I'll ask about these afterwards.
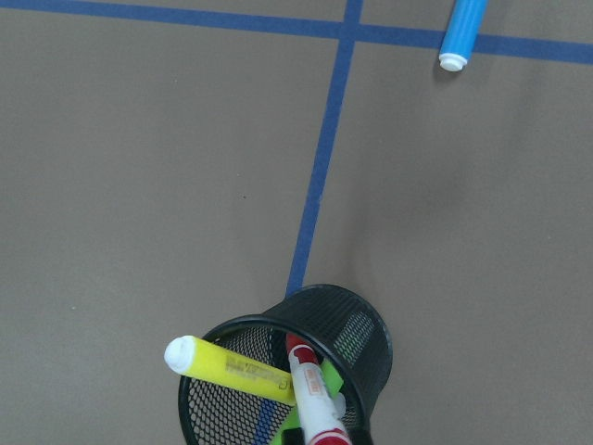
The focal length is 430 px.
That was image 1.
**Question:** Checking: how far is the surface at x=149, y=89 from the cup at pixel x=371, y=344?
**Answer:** 23.4 cm.

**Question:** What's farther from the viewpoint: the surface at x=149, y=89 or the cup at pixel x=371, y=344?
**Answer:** The surface at x=149, y=89.

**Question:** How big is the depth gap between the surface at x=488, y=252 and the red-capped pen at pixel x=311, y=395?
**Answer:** 6.9 cm.

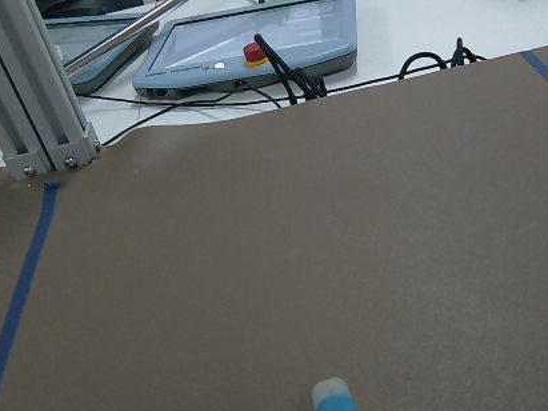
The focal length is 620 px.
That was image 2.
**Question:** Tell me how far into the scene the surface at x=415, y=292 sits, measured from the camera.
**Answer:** 33.5 cm.

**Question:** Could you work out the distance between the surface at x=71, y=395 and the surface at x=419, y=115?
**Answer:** 30.7 cm.

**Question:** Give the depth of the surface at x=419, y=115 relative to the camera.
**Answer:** 46.9 cm.

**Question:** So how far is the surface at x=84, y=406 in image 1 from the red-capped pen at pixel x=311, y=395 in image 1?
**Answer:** 26.8 cm.

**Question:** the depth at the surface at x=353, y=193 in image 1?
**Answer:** 26.6 cm.

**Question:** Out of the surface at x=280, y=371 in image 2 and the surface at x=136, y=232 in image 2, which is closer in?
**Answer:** The surface at x=280, y=371 in image 2.

